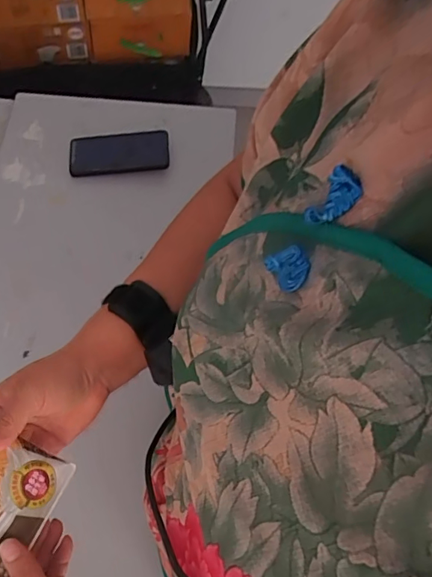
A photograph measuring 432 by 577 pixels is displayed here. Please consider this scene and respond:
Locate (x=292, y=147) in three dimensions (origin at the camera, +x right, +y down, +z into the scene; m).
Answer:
(0.035, -0.067, 0.285)

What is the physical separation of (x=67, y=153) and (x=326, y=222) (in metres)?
0.693

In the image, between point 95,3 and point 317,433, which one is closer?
point 317,433

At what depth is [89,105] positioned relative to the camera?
0.897m

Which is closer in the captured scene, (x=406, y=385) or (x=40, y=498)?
(x=406, y=385)

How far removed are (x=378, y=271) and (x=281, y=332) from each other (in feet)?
0.165

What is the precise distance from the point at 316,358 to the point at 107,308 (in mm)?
208

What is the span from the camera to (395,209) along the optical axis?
0.706 feet

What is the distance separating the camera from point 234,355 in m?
0.259

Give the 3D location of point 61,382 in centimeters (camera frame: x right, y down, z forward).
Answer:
(-11.6, 7.1, 32.6)

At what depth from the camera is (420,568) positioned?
0.166 meters

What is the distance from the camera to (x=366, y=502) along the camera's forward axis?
190mm

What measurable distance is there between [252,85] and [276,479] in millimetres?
2037

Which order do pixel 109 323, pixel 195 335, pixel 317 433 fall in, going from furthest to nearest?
pixel 109 323 → pixel 195 335 → pixel 317 433

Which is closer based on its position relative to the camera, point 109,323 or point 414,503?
point 414,503

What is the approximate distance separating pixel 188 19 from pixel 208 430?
1.368m

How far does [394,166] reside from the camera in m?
0.221

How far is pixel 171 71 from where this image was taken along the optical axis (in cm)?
150.0

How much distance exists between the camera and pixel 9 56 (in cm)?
141.1

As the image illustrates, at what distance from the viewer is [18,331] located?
640 millimetres

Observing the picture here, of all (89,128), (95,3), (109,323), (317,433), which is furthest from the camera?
(95,3)

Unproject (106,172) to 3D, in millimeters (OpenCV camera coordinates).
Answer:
(-191, -178, 816)

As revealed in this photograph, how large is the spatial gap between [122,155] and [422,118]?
675mm
